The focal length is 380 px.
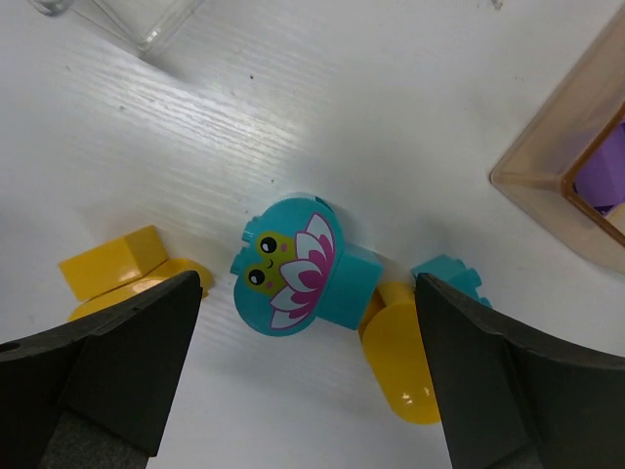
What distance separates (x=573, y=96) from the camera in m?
0.18

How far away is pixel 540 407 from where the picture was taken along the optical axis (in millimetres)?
64

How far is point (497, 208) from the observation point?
0.19 m

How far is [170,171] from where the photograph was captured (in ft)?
0.61

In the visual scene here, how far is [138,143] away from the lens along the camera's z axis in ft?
0.60

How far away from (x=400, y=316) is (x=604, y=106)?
0.393 ft

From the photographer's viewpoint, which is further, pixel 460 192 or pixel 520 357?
pixel 460 192

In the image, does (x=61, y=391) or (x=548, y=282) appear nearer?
(x=61, y=391)

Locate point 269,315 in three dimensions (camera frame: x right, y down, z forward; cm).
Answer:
(-2.3, 3.6, 16.8)

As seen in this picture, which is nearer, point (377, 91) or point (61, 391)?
point (61, 391)

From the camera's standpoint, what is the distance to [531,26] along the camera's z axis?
0.589 ft

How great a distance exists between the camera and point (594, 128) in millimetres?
139

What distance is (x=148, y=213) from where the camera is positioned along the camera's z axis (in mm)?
189

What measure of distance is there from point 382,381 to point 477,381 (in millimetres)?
92

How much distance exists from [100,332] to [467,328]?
0.287 ft

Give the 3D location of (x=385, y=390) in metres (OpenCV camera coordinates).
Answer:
(0.029, 0.073, 0.175)

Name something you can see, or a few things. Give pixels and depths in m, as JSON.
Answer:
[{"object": "teal flower brick", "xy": [293, 266], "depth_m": 0.164}]

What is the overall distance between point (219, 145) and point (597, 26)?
189mm
